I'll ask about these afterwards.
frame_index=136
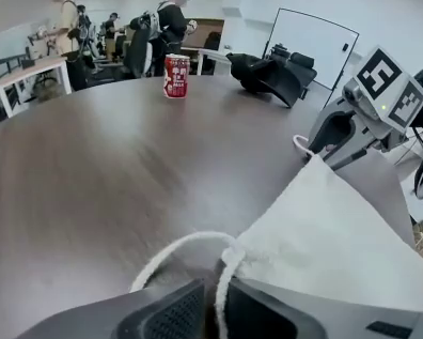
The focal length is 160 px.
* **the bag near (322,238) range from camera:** 13 centimetres.
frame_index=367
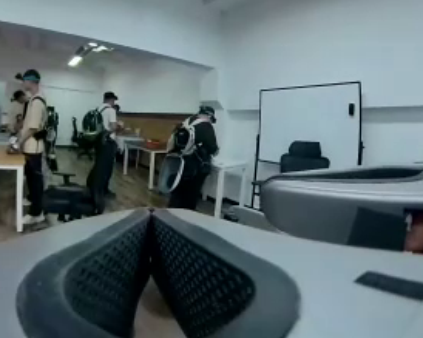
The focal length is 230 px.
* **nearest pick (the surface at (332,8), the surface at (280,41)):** The surface at (332,8).
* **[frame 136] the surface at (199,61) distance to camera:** 274 centimetres.
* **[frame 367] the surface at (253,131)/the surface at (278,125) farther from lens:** The surface at (253,131).
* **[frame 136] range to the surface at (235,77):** 52 centimetres.
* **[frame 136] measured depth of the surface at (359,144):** 18 centimetres.
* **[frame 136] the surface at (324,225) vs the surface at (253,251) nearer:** The surface at (253,251).
